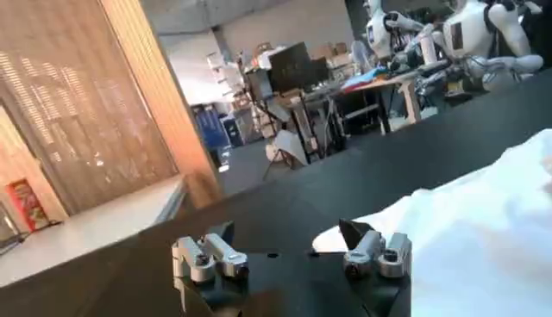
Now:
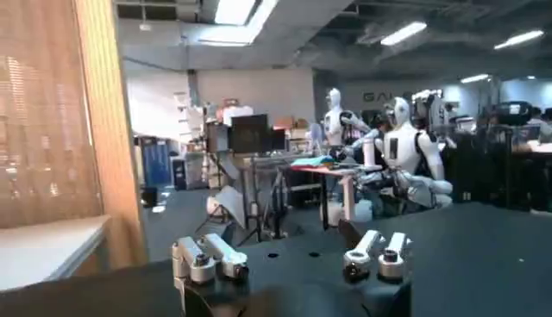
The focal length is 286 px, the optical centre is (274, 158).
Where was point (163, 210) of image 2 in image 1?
[228, 168]
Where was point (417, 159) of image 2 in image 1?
[490, 40]
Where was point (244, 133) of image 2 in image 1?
[285, 69]
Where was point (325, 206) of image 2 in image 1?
[386, 124]
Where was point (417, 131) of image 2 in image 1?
[486, 5]
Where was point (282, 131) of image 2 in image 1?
[323, 60]
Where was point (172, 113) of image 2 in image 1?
[210, 76]
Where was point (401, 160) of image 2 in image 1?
[469, 46]
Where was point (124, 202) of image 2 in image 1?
[195, 160]
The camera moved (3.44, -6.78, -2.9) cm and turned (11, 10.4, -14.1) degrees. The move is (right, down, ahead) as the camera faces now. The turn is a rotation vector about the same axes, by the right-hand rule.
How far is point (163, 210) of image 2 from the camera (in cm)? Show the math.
Same point in image 1: (228, 168)
Lens distortion: small
Corrected for the turn = (228, 168) rotated by (-11, -10.4, 14.1) degrees = (163, 206)
Parallax in y = 206 - 210 = -4 px, too small to triangulate
Depth ≈ 467.3 cm
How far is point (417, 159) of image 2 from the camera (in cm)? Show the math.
Same point in image 1: (490, 40)
Lens distortion: small
Corrected for the turn = (490, 40) rotated by (-11, -10.4, 14.1) degrees = (424, 150)
Parallax in y = 150 - 159 = -9 px, too small to triangulate
Depth ≈ 213.2 cm
